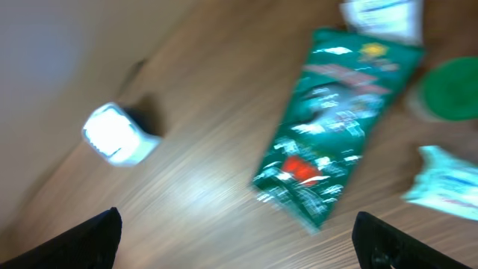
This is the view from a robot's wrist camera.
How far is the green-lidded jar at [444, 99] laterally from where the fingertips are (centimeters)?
right 22.3 cm

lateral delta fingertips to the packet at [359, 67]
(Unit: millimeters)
right 171 mm

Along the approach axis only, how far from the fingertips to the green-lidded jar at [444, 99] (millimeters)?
~181 mm

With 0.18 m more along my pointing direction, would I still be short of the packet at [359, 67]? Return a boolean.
true

